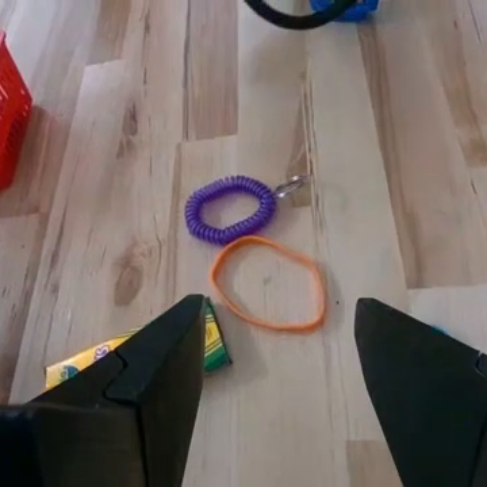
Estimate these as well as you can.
**Edge to edge, how wide is the purple coil at column 232, row 184?
[a] 92 mm
[b] 54 mm**
[b]

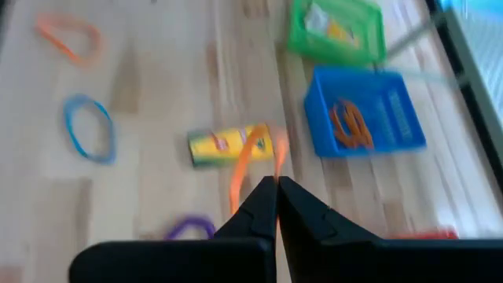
**Edge to edge, how wide is the blue basket at column 374, row 90?
[a] 153 mm
[b] 1628 mm
[c] 337 mm
[d] 741 mm**
[a]

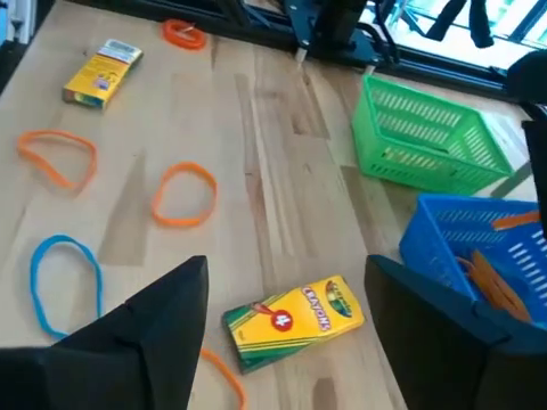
**Edge to edge, how wide is the crayon box at column 303, row 317?
[a] 62 mm
[b] 22 mm
[c] 104 mm
[d] 36 mm**
[d]

